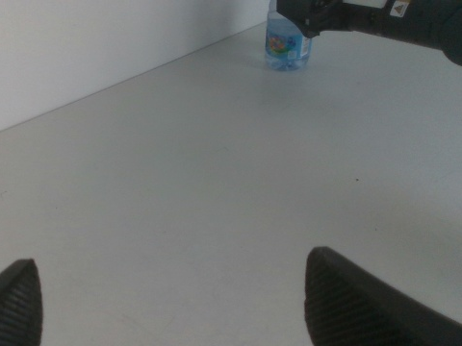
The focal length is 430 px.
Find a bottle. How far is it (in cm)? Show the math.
Pixel: (289, 44)
Endpoints: (266, 35), (302, 35)
Apparent size = 302 - 266 = 36 px
Actual size ≈ 5.2 cm
Depth = focal length · actual size / apparent size = 430 · 5.2 / 36 = 62.1 cm
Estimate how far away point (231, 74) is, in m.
0.662
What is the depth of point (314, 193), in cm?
48.5
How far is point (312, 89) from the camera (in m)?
0.613
